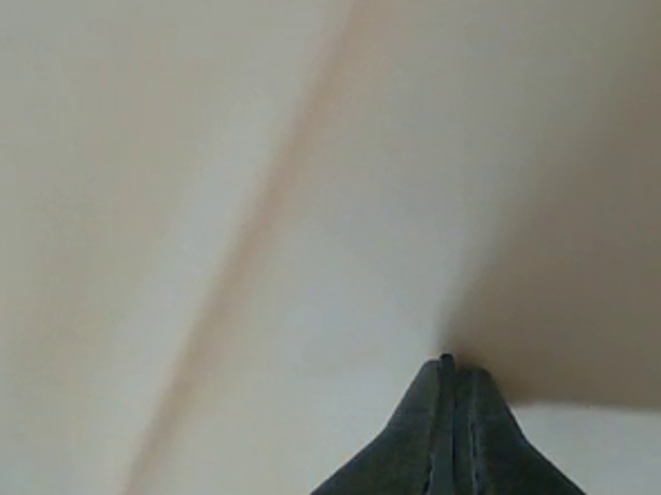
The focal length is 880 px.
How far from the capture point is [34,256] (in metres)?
0.212

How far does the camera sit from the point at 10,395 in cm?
25.2

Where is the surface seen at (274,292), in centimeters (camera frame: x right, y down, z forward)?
(-1.0, 0.9, 17.0)

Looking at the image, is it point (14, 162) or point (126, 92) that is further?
point (14, 162)

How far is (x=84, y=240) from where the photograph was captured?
0.198 meters

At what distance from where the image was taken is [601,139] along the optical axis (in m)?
0.117

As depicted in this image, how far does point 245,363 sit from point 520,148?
0.084m

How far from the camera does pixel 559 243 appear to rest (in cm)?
12.8

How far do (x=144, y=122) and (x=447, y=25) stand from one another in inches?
2.67

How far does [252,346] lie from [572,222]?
0.261 feet

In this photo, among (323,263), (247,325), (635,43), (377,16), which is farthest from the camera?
(247,325)

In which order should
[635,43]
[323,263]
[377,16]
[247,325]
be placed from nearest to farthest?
[635,43] < [377,16] < [323,263] < [247,325]

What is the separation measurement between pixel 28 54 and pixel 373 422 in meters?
0.097

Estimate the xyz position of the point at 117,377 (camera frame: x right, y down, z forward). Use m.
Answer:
(-0.049, 0.031, 0.216)

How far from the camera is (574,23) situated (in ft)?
0.369

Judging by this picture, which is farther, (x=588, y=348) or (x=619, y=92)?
(x=588, y=348)

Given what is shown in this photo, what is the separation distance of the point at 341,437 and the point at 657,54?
0.338 feet

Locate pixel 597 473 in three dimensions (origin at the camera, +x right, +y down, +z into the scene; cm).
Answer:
(4.5, 3.9, 14.4)

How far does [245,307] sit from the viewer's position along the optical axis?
17.7cm

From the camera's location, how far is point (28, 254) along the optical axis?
0.213 meters

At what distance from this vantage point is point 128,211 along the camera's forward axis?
0.184 metres

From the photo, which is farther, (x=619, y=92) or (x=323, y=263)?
(x=323, y=263)

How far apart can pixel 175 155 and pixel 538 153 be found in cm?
7.3
